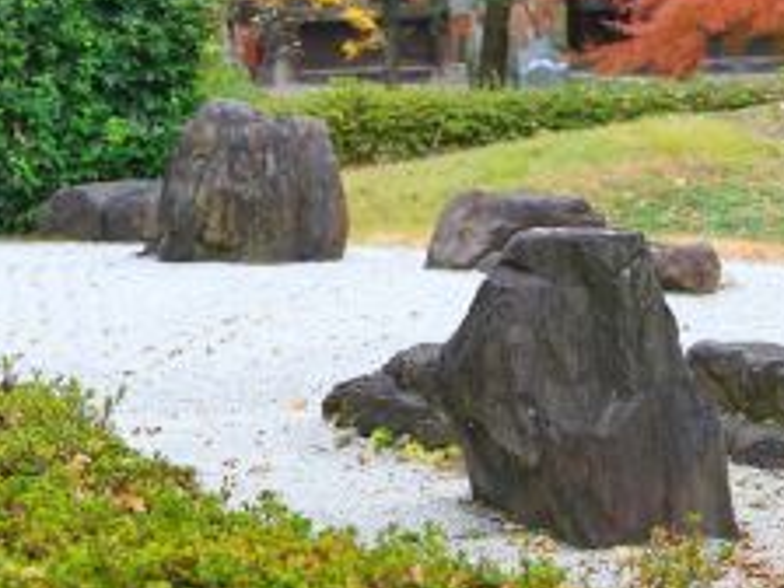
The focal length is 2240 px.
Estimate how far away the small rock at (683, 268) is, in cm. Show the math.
Opposite edges: (653, 265), (722, 265)
Real size ≈ 31.2 cm
Size in pixels = 722 − 653 = 69 px
Distance from the camera = focal length × real size / size in pixels = 2240 × 31.2 / 69 = 1012.9 cm
